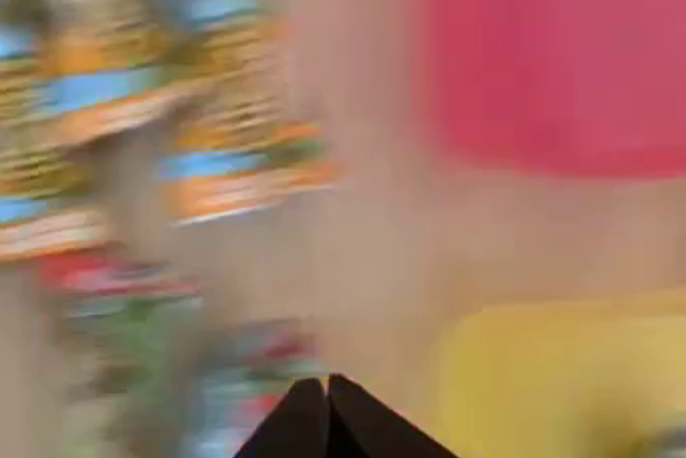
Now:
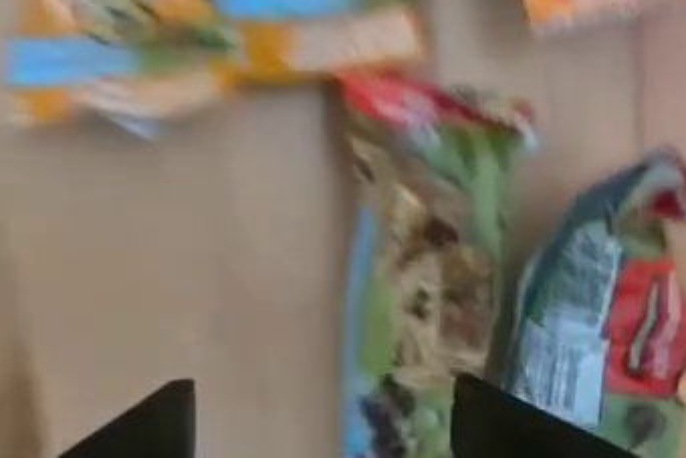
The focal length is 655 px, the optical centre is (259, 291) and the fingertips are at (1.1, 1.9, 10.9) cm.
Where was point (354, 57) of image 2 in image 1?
[48, 244]
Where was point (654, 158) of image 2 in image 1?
[273, 324]
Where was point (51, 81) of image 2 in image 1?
out of view
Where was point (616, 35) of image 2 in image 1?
[259, 221]
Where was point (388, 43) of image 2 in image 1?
[75, 233]
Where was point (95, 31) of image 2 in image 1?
out of view
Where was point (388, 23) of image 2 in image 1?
[75, 218]
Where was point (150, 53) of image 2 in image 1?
out of view
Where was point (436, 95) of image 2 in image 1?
[118, 267]
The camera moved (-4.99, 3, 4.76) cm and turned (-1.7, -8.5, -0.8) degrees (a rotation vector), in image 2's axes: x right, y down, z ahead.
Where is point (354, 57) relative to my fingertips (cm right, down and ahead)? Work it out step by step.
Match in image 1: (48, 244)
Lens distortion: small
With the camera's turn undone = (48, 244) rotated by (1.7, 8.5, 0.8) degrees = (151, 224)
Parallax in x = 151 − 354 = -203 px
Pixels from centre = 151 − 259 = -108 px
Depth = (focal length × move right − pixels from centre × move ahead) / parallax = (655 × (-4.99) − (-108) × 4.76) / (-203) = (-3268.45 − (-514.08)) / (-203) = -2754.37 / (-203) = 13.6 cm
Right of the camera = (x − centre x) × depth / focal length = (354 − 259) × 13.6 / 655 = 2.0 cm
Down from the camera = (y − centre y) × depth / focal length = (57 − 291) × 13.6 / 655 = -4.9 cm
Offset = (right, down, depth) − fingertips = (2.0, -4.9, 13.6) − (1.1, 1.9, 10.9) = (0.9, -6.8, 2.7) cm
Between the fingers? no
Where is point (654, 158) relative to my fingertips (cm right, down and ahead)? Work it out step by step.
Match in image 1: (273, 324)
Lens distortion: small
With the camera's turn undone = (273, 324) rotated by (1.7, 8.5, 0.8) degrees = (371, 306)
Parallax in x = 371 − 654 = -283 px
Pixels from centre = 371 − 259 = 112 px
Depth = (focal length × move right − pixels from centre × move ahead) / parallax = (655 × (-4.99) − 112 × 4.76) / (-283) = (-3268.45 − 533.12) / (-283) = -3801.57 / (-283) = 13.4 cm
Right of the camera = (x − centre x) × depth / focal length = (654 − 259) × 13.4 / 655 = 8.1 cm
Down from the camera = (y − centre y) × depth / focal length = (158 − 291) × 13.4 / 655 = -2.7 cm
Offset = (right, down, depth) − fingertips = (8.1, -2.7, 13.4) − (1.1, 1.9, 10.9) = (7.0, -4.6, 2.5) cm
Between the fingers? no
